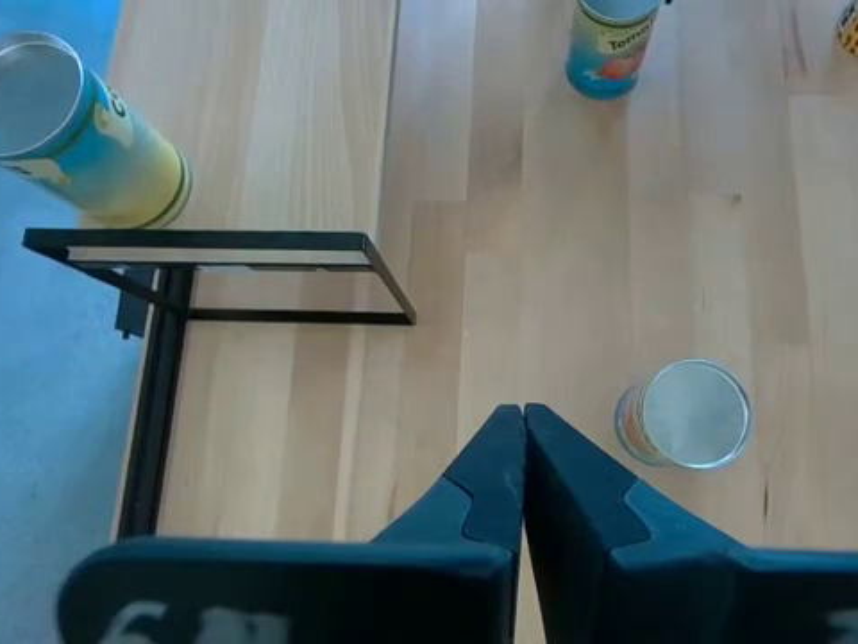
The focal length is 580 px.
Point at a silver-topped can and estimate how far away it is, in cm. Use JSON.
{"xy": [36, 115], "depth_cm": 27.7}
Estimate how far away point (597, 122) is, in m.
0.520
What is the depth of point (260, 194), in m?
0.364
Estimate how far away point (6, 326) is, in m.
1.456
